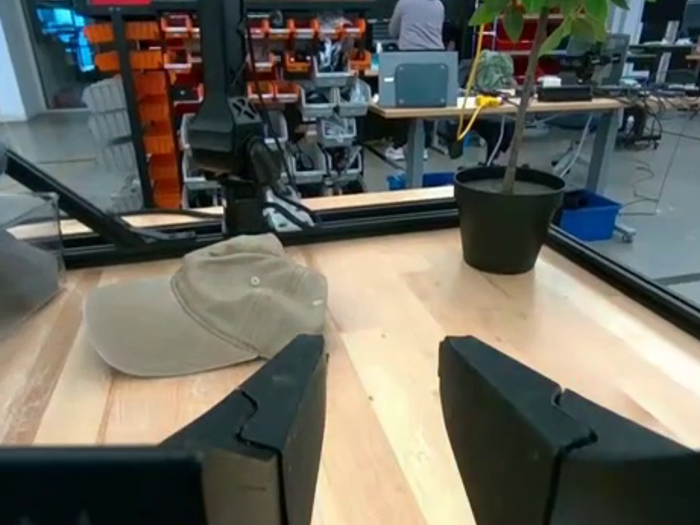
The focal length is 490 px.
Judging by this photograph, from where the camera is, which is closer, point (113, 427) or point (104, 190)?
point (113, 427)

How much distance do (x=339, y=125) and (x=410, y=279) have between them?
1.585m

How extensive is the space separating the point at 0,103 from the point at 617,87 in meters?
4.798

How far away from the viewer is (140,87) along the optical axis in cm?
207.3

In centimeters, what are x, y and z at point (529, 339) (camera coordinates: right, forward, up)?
(15.5, 43.3, -6.7)

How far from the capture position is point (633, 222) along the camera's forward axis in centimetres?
280.0

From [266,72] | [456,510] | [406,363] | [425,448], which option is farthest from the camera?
[266,72]

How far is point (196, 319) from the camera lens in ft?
1.302

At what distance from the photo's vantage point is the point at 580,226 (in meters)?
2.540

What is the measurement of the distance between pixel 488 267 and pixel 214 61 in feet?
1.227

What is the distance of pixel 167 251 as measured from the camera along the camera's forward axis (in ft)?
1.891

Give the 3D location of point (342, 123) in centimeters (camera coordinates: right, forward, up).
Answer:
(-3.3, 200.7, 56.7)

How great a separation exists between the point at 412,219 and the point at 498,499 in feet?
1.909

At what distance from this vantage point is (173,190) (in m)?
2.286

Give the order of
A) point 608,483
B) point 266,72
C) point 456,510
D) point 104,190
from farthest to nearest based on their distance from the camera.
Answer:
1. point 104,190
2. point 266,72
3. point 456,510
4. point 608,483

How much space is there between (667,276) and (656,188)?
142.1 centimetres

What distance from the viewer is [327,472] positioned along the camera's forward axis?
30.4 centimetres

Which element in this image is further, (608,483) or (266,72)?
(266,72)

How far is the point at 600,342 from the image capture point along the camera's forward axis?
1.411 feet

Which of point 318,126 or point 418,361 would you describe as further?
point 318,126

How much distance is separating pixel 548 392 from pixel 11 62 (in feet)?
17.504

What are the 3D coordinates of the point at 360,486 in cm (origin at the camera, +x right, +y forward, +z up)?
(0.6, 29.5, -13.4)

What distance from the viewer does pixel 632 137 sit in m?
3.836
